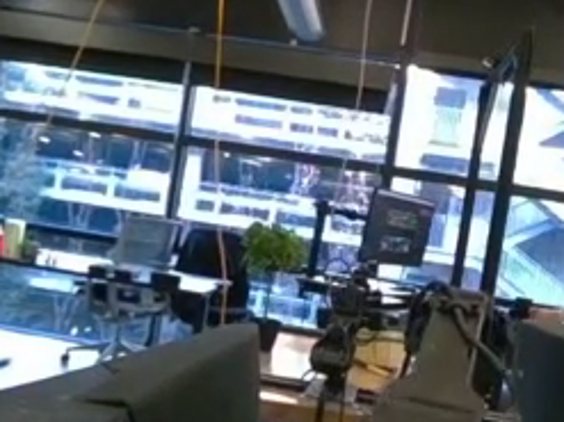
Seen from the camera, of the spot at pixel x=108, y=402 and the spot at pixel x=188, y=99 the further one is the spot at pixel x=188, y=99.
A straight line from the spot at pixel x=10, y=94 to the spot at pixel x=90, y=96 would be 0.57 meters long.
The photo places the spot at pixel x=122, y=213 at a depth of 5.21 meters.
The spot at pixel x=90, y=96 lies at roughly 5.31 meters from the camera.
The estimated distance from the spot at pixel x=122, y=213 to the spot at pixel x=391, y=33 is 2.27 meters.
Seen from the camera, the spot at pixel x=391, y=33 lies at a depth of 5.20 meters.
